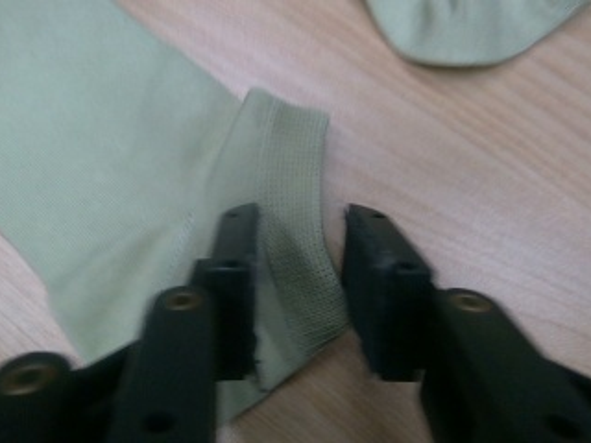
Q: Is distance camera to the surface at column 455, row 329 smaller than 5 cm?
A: no
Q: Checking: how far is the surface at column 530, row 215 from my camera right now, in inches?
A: 4.9 in
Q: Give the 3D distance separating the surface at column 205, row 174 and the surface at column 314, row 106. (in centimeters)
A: 4.6 cm
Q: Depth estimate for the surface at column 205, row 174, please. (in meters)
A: 0.105 m
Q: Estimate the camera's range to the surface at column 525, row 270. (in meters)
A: 0.121 m
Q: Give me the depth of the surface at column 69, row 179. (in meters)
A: 0.118 m
